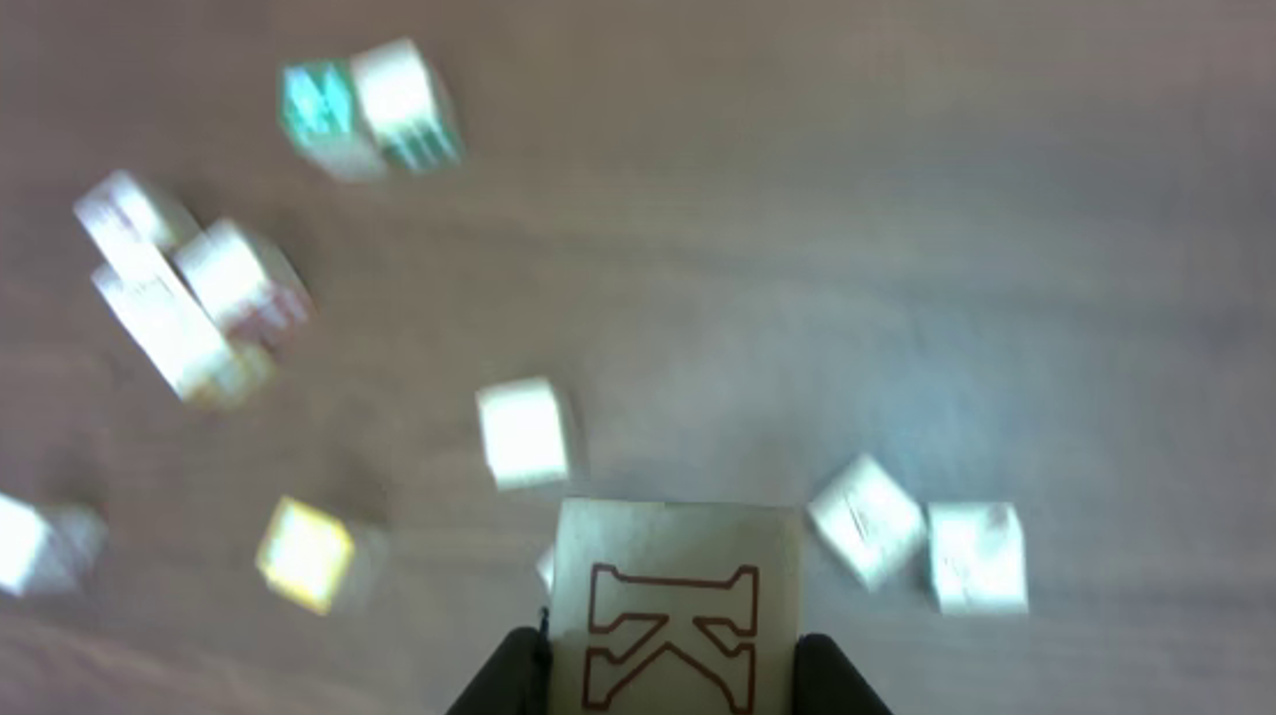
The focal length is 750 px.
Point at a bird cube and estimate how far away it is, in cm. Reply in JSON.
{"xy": [31, 547], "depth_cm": 30.4}
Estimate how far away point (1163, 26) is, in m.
0.307
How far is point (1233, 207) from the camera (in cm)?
29.4
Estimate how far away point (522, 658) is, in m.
0.083
